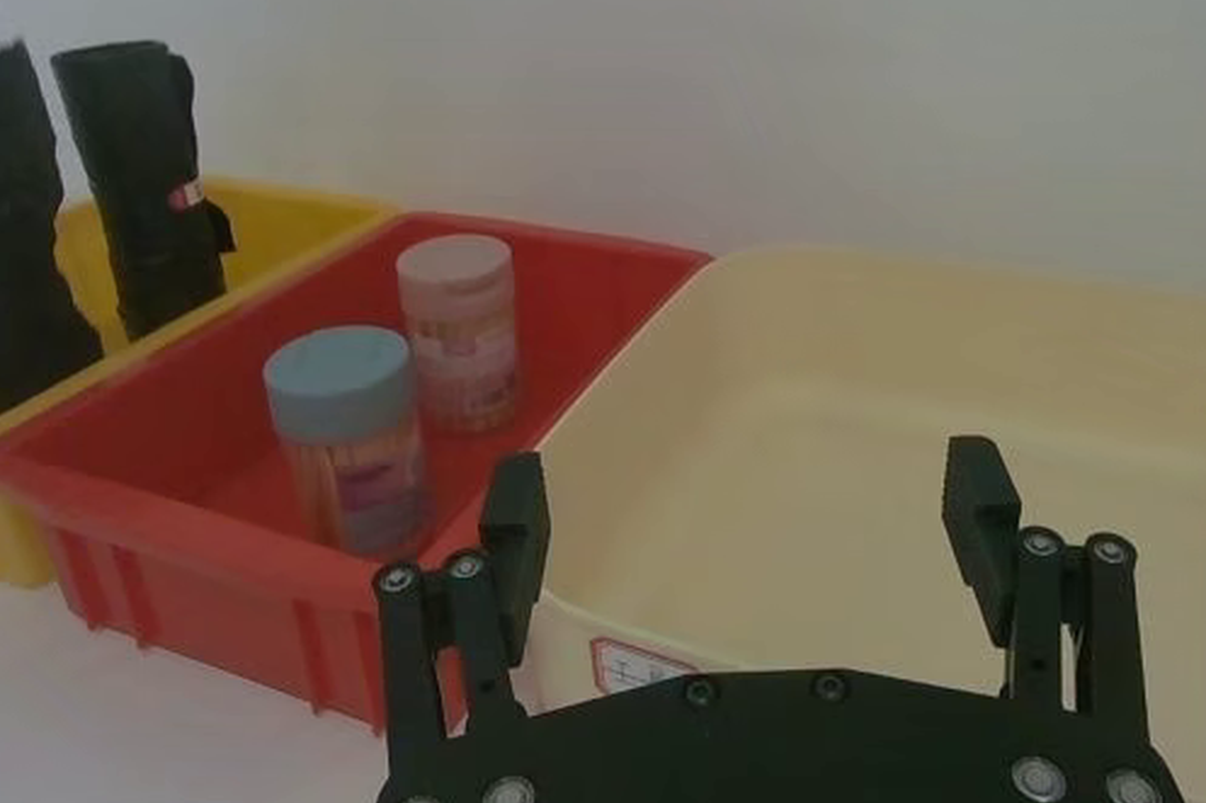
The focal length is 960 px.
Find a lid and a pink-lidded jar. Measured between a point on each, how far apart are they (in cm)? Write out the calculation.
Lid: pixel (338, 382), depth ≈ 32.2 cm
Pink-lidded jar: pixel (457, 277), depth ≈ 39.9 cm
Gap in the image plane ≈ 4.0 cm
Depth gap = 39.9 - 32.2 = 7.7 cm
Total distance = sqrt(gap in the image plane^2 + depth gap^2) = sqrt(4.0^2 + 7.7^2) = 8.7 cm
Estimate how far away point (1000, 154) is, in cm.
45.8
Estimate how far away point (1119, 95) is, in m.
0.43
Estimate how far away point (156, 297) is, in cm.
46.0
